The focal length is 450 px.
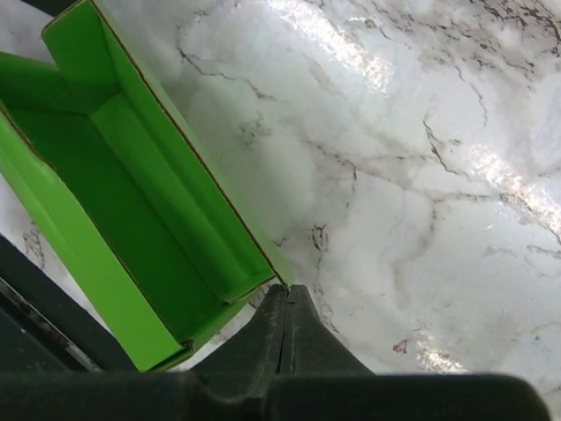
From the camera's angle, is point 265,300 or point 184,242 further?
point 184,242

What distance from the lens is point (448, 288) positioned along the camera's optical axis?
21.2 cm

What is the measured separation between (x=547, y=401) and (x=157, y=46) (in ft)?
0.855

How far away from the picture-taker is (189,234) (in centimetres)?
23.6

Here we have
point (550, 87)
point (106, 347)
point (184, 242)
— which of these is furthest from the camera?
point (106, 347)

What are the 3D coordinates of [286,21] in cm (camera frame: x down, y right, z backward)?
(-8.8, 0.3, -21.7)

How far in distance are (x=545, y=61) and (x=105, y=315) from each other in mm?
208

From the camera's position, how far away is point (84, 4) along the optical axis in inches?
6.59

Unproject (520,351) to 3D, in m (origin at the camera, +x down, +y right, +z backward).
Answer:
(0.068, 0.116, -0.208)

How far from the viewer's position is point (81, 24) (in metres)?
0.173

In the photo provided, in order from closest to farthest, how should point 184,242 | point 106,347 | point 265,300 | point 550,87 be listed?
point 265,300
point 550,87
point 184,242
point 106,347

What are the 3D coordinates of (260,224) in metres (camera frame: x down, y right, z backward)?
(0.007, -0.010, -0.231)

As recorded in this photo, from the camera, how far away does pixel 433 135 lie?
0.207 metres

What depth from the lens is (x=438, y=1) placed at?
20.0 cm

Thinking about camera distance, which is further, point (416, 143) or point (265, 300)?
point (416, 143)

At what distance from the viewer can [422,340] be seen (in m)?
0.218

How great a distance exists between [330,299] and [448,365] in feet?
0.221

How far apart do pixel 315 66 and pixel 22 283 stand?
0.209 m

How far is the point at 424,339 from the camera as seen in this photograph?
0.218 metres

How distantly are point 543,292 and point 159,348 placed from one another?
0.563 feet

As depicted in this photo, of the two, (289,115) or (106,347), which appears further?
(106,347)

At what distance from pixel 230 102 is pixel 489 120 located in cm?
12.2

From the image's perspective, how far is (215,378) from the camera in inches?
2.94
